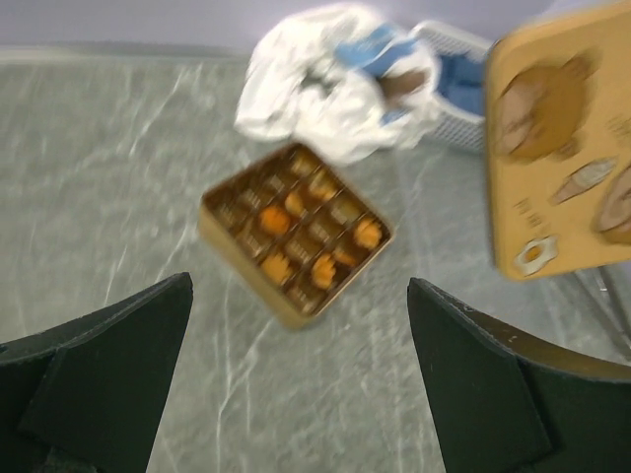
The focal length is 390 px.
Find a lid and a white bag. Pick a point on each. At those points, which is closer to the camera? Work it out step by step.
Lid: pixel (557, 76), depth ≈ 20.7 cm
White bag: pixel (345, 123), depth ≈ 59.6 cm
Compare the depths: 20.7 < 59.6
Closer to the camera: lid
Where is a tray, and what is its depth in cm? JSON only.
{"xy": [286, 221], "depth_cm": 46.9}
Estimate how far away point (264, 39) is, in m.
0.63
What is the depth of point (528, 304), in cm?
59.8
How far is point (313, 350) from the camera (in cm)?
45.0
